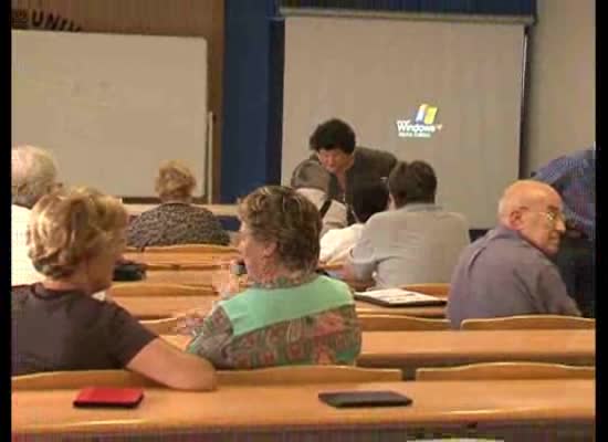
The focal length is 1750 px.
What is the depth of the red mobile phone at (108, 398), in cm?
348.4
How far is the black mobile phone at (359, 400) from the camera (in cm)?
359.8
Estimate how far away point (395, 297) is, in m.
6.870
